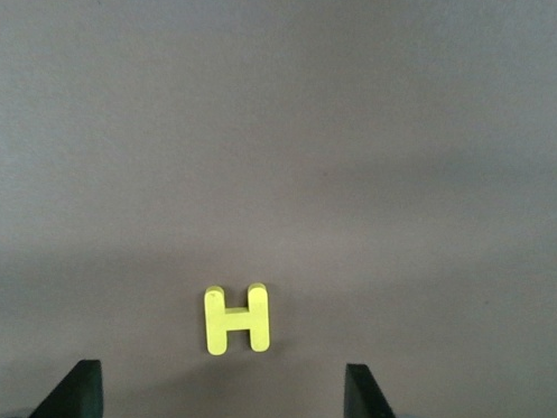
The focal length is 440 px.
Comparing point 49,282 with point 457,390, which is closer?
point 49,282

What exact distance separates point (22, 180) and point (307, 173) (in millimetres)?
127

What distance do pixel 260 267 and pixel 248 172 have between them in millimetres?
45

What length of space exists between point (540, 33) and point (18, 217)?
9.96 inches

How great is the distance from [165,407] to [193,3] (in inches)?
7.34

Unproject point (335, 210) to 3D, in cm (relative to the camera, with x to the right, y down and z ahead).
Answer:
(2.6, 0.1, 20.6)

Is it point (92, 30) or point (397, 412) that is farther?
point (397, 412)

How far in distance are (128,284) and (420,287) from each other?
141mm

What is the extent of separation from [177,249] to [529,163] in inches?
6.83

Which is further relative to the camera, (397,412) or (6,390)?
(397,412)

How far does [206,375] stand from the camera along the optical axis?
0.676 feet

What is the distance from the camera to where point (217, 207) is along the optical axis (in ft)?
0.65

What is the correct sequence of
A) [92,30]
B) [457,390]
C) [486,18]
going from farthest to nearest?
[457,390], [486,18], [92,30]

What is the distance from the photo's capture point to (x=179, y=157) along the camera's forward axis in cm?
19.2

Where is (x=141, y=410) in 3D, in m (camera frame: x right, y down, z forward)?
(-0.066, 0.098, 0.203)

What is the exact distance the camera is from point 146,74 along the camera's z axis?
18.6 cm

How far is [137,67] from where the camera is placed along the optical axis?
0.18 m

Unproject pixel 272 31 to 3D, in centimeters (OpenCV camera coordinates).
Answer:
(-0.3, -7.7, 19.2)

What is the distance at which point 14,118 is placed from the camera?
0.18 metres

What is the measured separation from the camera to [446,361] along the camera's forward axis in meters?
0.22

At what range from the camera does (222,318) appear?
0.19m

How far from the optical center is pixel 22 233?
0.610ft

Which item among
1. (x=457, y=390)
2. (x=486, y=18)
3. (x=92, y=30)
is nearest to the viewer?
(x=92, y=30)
